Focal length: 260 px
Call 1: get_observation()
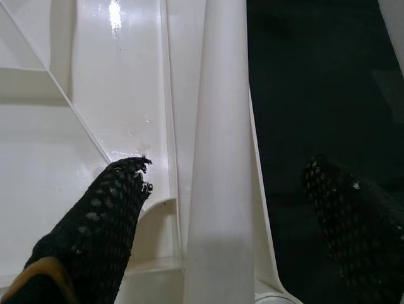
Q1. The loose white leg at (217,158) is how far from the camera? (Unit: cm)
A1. Approximately 8.5 cm.

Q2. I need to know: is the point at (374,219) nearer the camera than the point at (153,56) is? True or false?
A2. True.

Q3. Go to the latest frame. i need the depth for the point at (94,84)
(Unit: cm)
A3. It's about 17.0 cm away.

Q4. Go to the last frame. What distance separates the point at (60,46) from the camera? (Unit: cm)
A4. Estimated at 16.9 cm.

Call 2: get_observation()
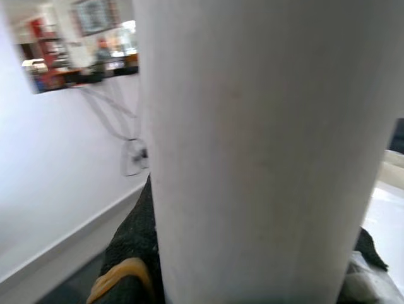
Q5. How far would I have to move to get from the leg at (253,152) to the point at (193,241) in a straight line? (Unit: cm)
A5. Somewhere around 2.5 cm.

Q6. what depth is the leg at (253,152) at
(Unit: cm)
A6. Maybe 4.7 cm.

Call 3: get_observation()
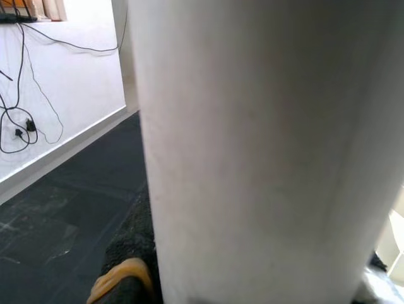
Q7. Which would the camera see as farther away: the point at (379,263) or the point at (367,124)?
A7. It would be the point at (379,263).

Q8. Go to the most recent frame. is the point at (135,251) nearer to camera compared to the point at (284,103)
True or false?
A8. False.

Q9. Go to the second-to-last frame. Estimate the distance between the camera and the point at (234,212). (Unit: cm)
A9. Close to 5.2 cm.

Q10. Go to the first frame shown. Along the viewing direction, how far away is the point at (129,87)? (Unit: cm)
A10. The point at (129,87) sits about 17.5 cm away.

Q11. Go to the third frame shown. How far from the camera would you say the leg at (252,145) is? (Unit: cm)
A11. Approximately 4.4 cm.

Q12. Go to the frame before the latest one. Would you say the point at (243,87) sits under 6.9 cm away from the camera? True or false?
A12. True.

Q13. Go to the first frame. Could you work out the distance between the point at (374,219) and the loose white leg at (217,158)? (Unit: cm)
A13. That's roughly 4.6 cm.

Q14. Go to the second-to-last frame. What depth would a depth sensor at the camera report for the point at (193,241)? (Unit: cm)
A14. Close to 5.7 cm.

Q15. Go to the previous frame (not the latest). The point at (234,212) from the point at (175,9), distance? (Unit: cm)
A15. Looks like 3.9 cm.

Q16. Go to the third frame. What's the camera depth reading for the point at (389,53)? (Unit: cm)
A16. The depth is 4.0 cm.

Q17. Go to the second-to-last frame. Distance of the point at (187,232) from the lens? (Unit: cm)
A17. The depth is 5.7 cm.

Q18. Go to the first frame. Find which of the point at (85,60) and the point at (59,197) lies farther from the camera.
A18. The point at (85,60), by depth.

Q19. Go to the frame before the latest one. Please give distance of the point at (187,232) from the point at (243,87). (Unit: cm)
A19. It comes to 3.4 cm.

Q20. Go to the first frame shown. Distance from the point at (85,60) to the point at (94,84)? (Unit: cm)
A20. About 1.9 cm apart.

